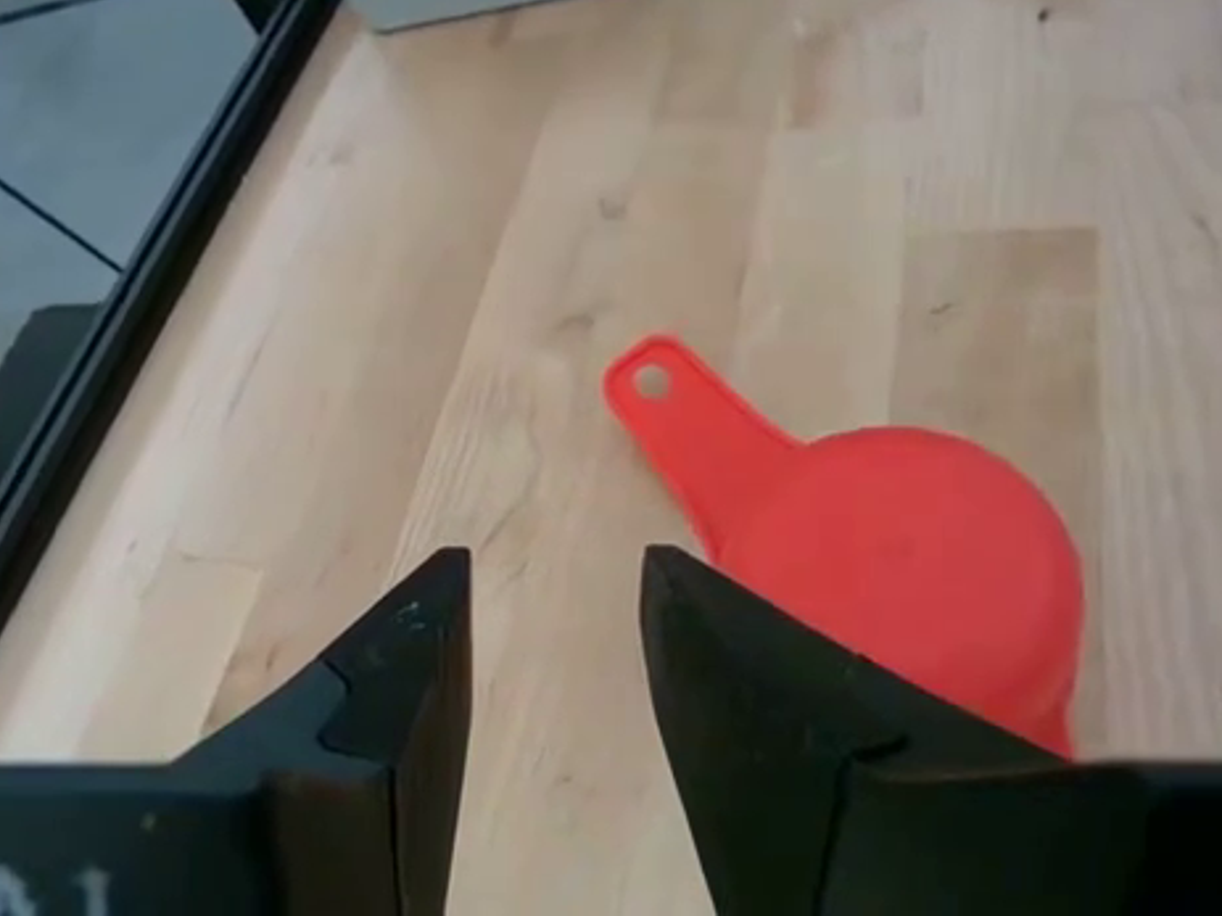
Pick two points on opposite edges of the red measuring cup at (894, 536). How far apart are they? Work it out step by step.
Real size ≈ 13.4 cm
Edges: (603, 380), (1080, 635)
Size in the image = √((1080 − 603)² + (635 − 380)²) = 541 px
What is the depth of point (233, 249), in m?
0.394
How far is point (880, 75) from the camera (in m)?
0.293
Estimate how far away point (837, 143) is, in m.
0.286
